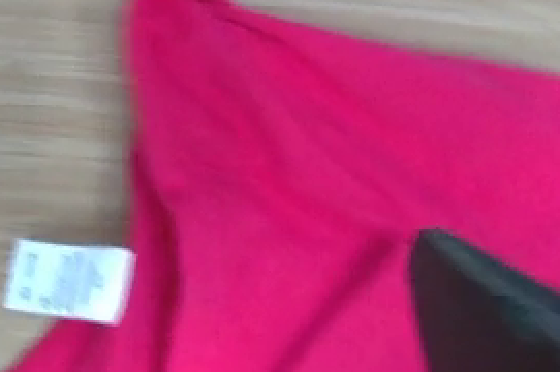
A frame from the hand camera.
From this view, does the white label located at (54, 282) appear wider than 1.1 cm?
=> yes
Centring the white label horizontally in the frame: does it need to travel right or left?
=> right
